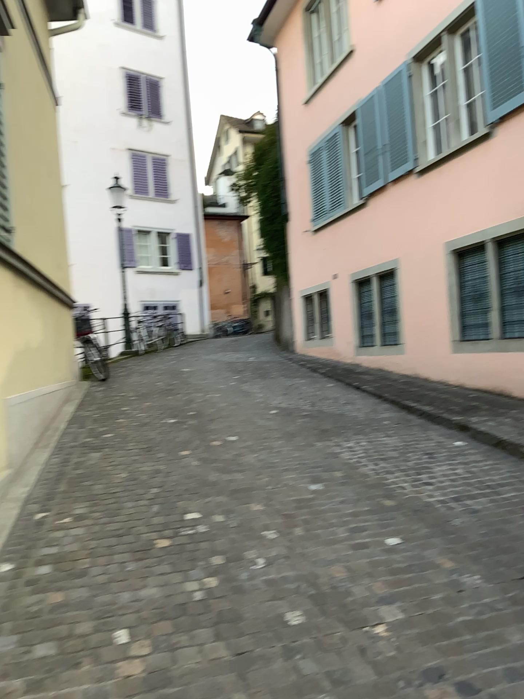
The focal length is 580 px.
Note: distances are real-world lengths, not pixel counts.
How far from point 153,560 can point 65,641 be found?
720mm

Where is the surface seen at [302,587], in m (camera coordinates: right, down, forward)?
(0.19, 1.13, 2.76)

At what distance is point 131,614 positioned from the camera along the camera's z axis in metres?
2.55

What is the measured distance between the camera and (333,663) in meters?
2.21

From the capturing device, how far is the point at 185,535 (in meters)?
3.34

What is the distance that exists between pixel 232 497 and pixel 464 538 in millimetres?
1484

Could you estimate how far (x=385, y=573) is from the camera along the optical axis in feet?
9.41

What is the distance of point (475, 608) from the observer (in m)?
2.57

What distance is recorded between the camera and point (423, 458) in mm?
4664

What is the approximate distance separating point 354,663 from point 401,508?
61.3 inches

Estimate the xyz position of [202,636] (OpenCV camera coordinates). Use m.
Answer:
(-0.25, 1.18, 2.39)

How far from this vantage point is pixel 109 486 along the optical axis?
4133mm

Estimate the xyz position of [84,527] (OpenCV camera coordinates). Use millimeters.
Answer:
(-1053, 1059, 3449)

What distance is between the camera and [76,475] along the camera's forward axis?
14.2ft

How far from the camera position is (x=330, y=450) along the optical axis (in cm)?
496
